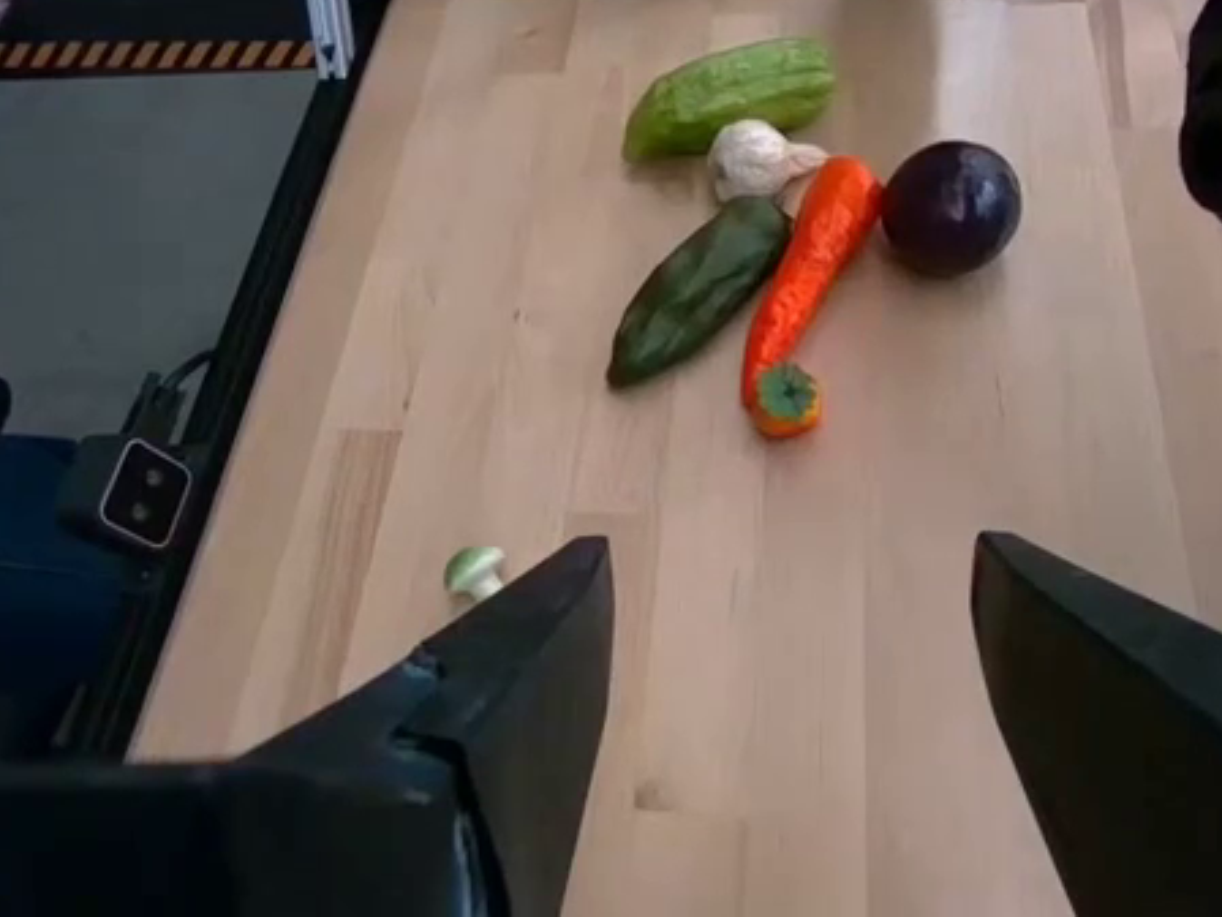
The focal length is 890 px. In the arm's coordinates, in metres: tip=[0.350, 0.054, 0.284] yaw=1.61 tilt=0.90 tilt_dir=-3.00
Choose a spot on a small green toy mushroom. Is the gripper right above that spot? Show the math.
Small green toy mushroom: pixel (474, 564)
Going straight down, the gripper lands at: (813, 837)
Error right in the picture ≈ -0.146 m
Error up in the picture ≈ 0.112 m
Picture right, in the arm's axes = (cos(yaw), sin(yaw)) = (cos(1.61), sin(1.61)) = (-0.039, 0.999)
Picture up, in the arm's axes = (-sin(yaw), cos(yaw)) = (-0.999, -0.039)
Move = error right × picture right + error up × picture up = -0.146 × (-0.039, 0.999) + 0.112 × (-0.999, -0.039) = (-0.106, -0.150) m
Target = tip + move = (0.350, 0.054) + (-0.106, -0.150) = (0.244, -0.096) m
Length of the move = √((-0.106)² + (-0.150)²) = 0.184 m
Lined up (within 0.02 m)? 0.184 ≥ 0.02, so no
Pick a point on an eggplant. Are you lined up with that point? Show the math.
Eggplant: pixel (953, 194)
Going straight down, the gripper lands at: (813, 837)
Error right in the picture ≈ 0.086 m
Error up in the picture ≈ 0.282 m
Picture right, in the arm's axes = (cos(yaw), sin(yaw)) = (cos(1.61), sin(1.61)) = (-0.039, 0.999)
Picture up, in the arm's axes = (-sin(yaw), cos(yaw)) = (-0.999, -0.039)
Move = error right × picture right + error up × picture up = 0.086 × (-0.039, 0.999) + 0.282 × (-0.999, -0.039) = (-0.285, 0.075) m
Target = tip + move = (0.350, 0.054) + (-0.285, 0.075) = (0.065, 0.129) m
Length of the move = √((-0.285)² + 0.075²) = 0.295 m
Lined up (within 0.02 m)? 0.295 ≥ 0.02, so no
